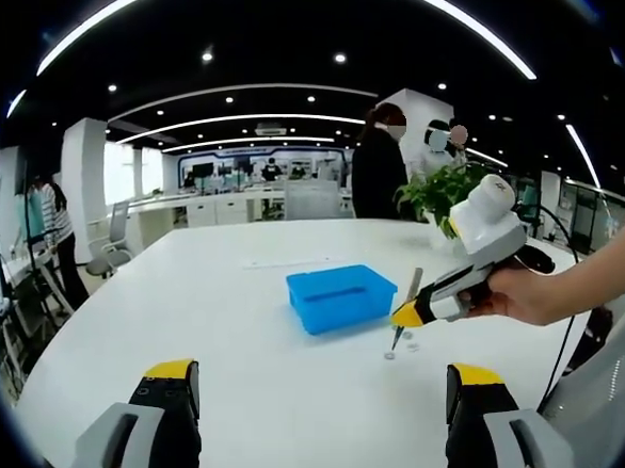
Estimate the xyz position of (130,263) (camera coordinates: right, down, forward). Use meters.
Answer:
(-0.621, 0.082, 0.578)

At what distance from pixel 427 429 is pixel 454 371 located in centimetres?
16.1

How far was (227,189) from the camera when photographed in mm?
5078

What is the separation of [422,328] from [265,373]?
25.9 cm

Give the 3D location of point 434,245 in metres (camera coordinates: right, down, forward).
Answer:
(0.462, 0.037, 0.766)

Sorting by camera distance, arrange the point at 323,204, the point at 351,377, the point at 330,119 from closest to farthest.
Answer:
1. the point at 351,377
2. the point at 323,204
3. the point at 330,119

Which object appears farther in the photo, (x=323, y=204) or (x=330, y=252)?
(x=323, y=204)

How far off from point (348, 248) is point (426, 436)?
1.986ft

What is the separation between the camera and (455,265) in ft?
1.896

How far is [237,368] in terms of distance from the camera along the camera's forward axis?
24.6 cm

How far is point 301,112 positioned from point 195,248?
15.637ft

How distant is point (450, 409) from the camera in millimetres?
59

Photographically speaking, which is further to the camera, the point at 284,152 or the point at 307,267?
the point at 284,152

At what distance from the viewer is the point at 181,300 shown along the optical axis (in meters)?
0.401

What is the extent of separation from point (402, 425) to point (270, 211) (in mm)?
4734

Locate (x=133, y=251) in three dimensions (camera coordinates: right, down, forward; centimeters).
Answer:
(-237.9, 15.5, 229.7)

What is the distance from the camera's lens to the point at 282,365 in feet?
0.844

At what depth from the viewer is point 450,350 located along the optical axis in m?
0.258

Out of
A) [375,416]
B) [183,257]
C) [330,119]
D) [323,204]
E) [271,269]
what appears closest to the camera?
[375,416]

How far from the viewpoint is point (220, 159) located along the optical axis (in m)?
5.186

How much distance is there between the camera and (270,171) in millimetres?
5135

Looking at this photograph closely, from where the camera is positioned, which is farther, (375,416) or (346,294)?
(346,294)

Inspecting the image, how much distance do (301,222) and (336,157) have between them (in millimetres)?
4433
